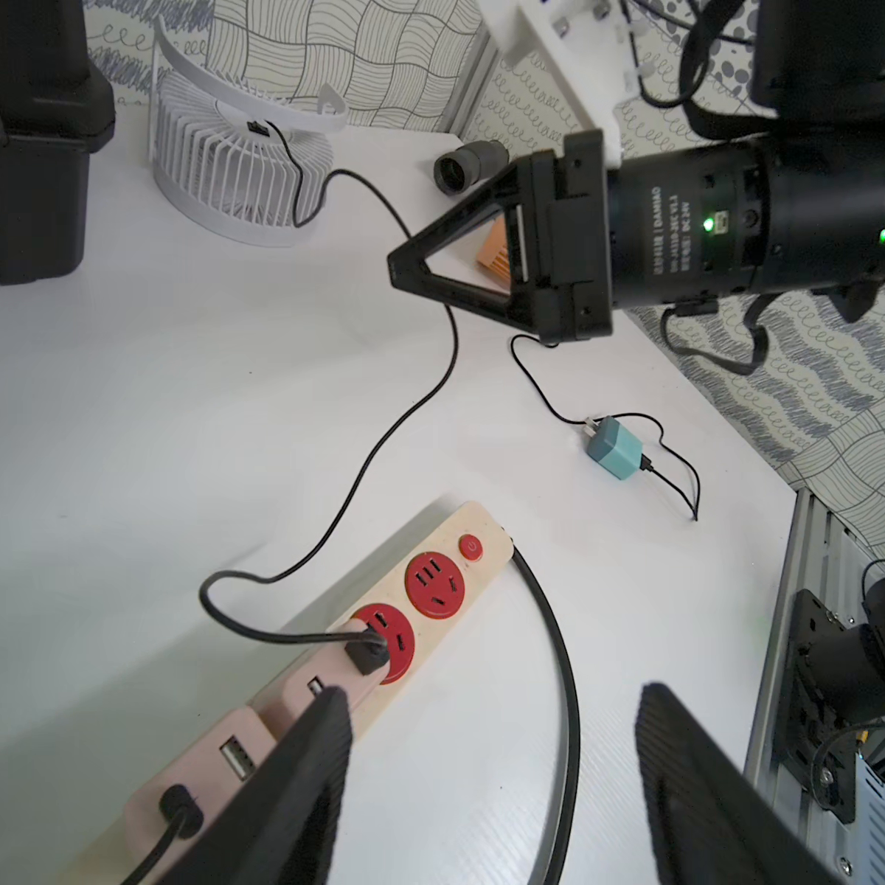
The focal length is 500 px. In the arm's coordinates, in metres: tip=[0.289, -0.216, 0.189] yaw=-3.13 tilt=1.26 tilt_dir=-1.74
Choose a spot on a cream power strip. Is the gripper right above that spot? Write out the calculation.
Cream power strip: pixel (412, 606)
Where the gripper would land: (299, 826)
Error right in the picture ≈ 0.030 m
Error up in the picture ≈ 0.087 m
Picture right, in the arm's axes = (cos(yaw), sin(yaw)) = (cos(-3.13), sin(-3.13)) = (-1.000, -0.012)
Picture up, in the arm's axes = (-sin(yaw), cos(yaw)) = (0.012, -1.000)
Move = error right * picture right + error up * picture up = 0.030 * (-1.000, -0.012) + 0.087 * (0.012, -1.000) = (-0.029, -0.087) m
Goal = tip + move = (0.289, -0.216) + (-0.029, -0.087) = (0.260, -0.303) m
Length of the move = sqrt((-0.029)^2 + (-0.087)^2) = 0.092 m
Lined up (within 0.02 m)? 0.092 >= 0.02, so no
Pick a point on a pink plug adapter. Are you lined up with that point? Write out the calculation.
Pink plug adapter: pixel (329, 665)
Where the gripper would land: (299, 826)
Error right in the picture ≈ -0.016 m (as if seen from straight overhead; perspective puts the point's pixel right of the landing spot)
Error up in the picture ≈ 0.037 m
Picture right, in the arm's axes = (cos(yaw), sin(yaw)) = (cos(-3.13), sin(-3.13)) = (-1.000, -0.012)
Picture up, in the arm's axes = (-sin(yaw), cos(yaw)) = (0.012, -1.000)
Move = error right * picture right + error up * picture up = -0.016 * (-1.000, -0.012) + 0.037 * (0.012, -1.000) = (0.016, -0.037) m
Goal = tip + move = (0.289, -0.216) + (0.016, -0.037) = (0.305, -0.253) m
Length of the move = sqrt(0.016^2 + (-0.037)^2) = 0.040 m
Lined up (within 0.02 m)? 0.040 >= 0.02, so no
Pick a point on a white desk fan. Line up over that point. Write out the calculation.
White desk fan: pixel (226, 176)
Where the gripper would land: (299, 826)
Error right in the picture ≈ -0.152 m
Error up in the picture ≈ 0.347 m
Picture right, in the arm's axes = (cos(yaw), sin(yaw)) = (cos(-3.13), sin(-3.13)) = (-1.000, -0.012)
Picture up, in the arm's axes = (-sin(yaw), cos(yaw)) = (0.012, -1.000)
Move = error right * picture right + error up * picture up = -0.152 * (-1.000, -0.012) + 0.347 * (0.012, -1.000) = (0.156, -0.345) m
Goal = tip + move = (0.289, -0.216) + (0.156, -0.345) = (0.445, -0.561) m
Length of the move = sqrt(0.156^2 + (-0.345)^2) = 0.379 m
Lined up before moving (within 0.02 m)? 0.379 >= 0.02, so no
